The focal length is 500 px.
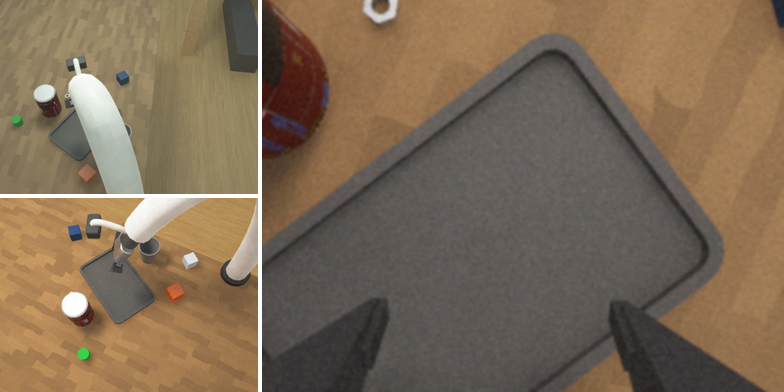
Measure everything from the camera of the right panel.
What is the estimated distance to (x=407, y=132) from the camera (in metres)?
0.271

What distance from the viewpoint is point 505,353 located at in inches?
10.38

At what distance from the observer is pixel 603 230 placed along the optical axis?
0.270 metres

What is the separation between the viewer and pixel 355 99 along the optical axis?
27.1 cm

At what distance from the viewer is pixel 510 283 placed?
0.266m

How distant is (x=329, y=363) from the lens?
104mm

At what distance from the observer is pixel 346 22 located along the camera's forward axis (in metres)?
0.273

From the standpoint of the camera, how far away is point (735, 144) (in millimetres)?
280
